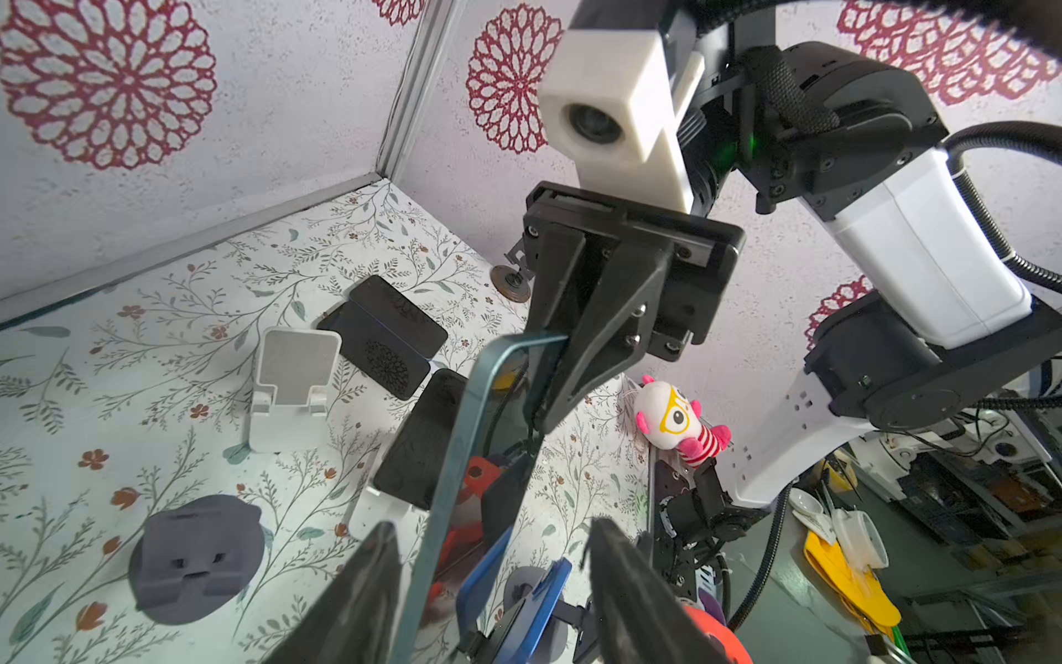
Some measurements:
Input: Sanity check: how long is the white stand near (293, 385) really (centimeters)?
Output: 12.6
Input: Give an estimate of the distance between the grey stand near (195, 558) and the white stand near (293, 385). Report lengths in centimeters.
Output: 15.0
